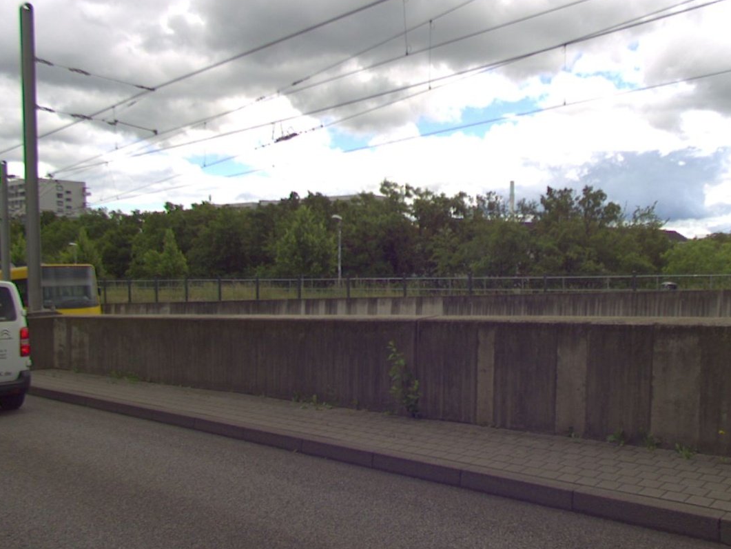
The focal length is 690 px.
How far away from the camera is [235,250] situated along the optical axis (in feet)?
252

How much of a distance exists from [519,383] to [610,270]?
54.5 m

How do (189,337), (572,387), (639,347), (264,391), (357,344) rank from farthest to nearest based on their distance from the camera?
(189,337)
(264,391)
(357,344)
(572,387)
(639,347)

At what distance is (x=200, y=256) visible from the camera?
76937 mm

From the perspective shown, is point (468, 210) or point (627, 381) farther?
point (468, 210)

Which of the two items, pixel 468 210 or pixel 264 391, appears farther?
pixel 468 210

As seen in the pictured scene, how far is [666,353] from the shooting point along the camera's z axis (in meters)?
5.42

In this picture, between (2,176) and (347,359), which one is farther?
(2,176)

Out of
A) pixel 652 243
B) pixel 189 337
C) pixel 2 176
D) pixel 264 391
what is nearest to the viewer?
pixel 264 391

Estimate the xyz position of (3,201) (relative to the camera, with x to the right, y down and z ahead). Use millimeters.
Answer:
(-15015, -2951, 30228)

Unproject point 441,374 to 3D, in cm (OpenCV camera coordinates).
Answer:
(80, 101, 708)

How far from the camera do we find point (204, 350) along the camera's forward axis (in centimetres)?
1028

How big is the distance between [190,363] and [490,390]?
545cm

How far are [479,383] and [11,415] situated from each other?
22.3ft

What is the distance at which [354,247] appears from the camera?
61911mm

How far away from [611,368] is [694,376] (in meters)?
0.70

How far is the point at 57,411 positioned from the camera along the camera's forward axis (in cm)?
1020

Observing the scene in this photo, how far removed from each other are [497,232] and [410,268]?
21987 millimetres

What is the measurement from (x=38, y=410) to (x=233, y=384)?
8.22 ft

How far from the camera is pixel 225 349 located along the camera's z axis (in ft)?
32.4

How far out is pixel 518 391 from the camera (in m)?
6.38

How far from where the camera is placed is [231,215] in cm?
7825

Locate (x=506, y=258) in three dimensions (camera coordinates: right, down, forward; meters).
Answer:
(10.91, -1.19, 52.13)
